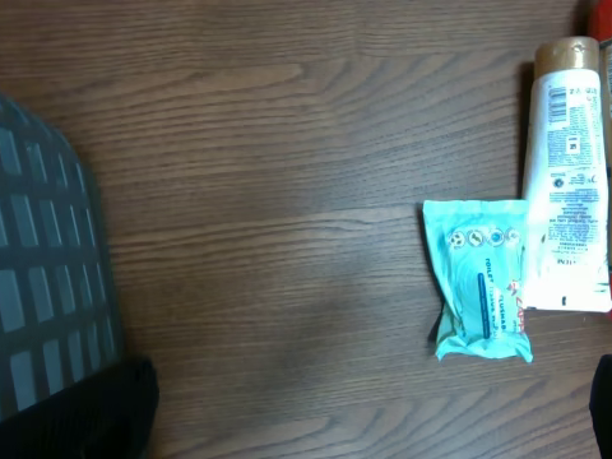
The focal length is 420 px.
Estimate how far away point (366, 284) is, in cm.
33.6
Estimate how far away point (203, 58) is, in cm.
32.5
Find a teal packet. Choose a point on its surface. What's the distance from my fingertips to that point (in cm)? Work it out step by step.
Where the fingertips would meet: at (364, 377), depth ~ 9.5 cm
Teal packet: at (474, 228), depth ~ 32.4 cm
Forward = object depth - fingertip depth = 32.4 - 9.5 = 22.9 cm
Right of the fingertips ~ 8.4 cm
Down from the fingertips ~ -3.5 cm
Straight-line distance = sqrt(forward**2 + right**2 + down**2) = sqrt(22.9**2 + 8.4**2 + (-3.5)**2) = 24.6 cm
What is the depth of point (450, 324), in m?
0.329
